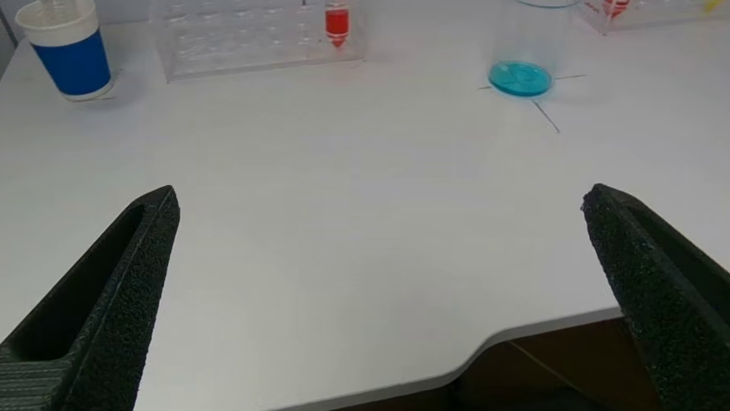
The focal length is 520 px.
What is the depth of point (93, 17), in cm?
54.7
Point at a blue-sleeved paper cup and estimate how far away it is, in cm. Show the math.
Position in the image: (66, 43)
Edge pixels: (39, 56), (102, 40)
Size in pixels = √((102 − 39)² + (56 − 40)²) = 65 px
Actual size ≈ 6.6 cm
Depth = focal length × actual size ÷ size in pixels = 520 × 6.6 ÷ 65 = 52.8 cm
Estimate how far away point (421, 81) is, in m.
0.60
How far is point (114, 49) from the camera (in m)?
0.68
